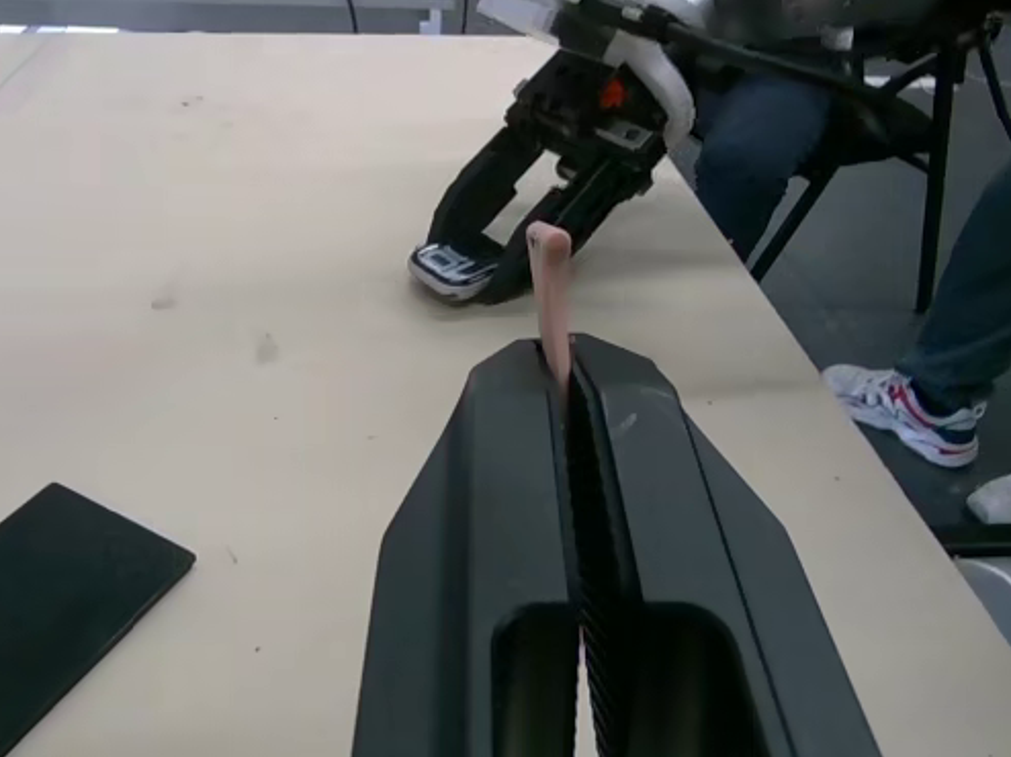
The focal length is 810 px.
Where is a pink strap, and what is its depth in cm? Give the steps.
Pixel: (549, 242)
Opposite edges: (547, 226), (568, 386)
Apparent size = √((568 − 547)² + (386 − 226)²) = 161 px
Real size ≈ 1.8 cm
Depth = focal length × real size ÷ apparent size = 810 × 1.8 ÷ 161 = 9.1 cm
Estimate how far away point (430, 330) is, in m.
0.31
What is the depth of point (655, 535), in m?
0.07
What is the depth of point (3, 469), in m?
0.25
